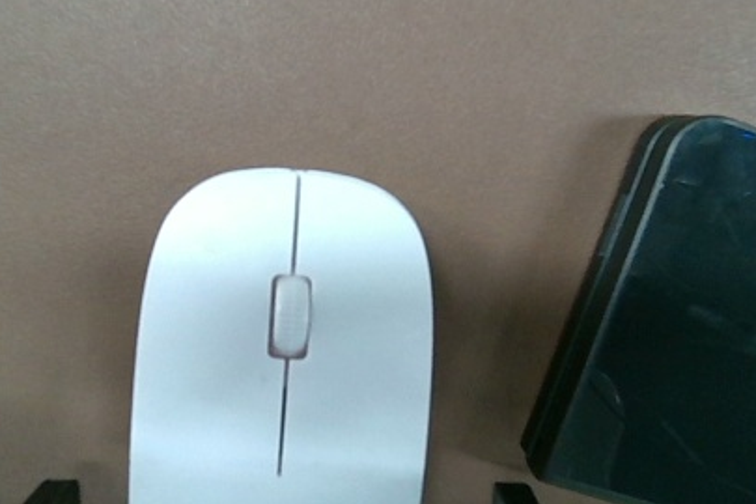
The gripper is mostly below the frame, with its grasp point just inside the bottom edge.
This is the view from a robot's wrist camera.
**Question:** Work out where to send the fingers, relative to themselves, to reach the phone @ x=738, y=335. Answer in m. Answer in JSON. Positive means left and down and forward.
**Answer:** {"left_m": -0.094, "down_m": -0.041, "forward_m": -0.012}

**Question:** Estimate the straight-line distance from the gripper tips to the mouse @ x=284, y=417. Answer in m. Answer in JSON.
**Answer:** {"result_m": 0.029}

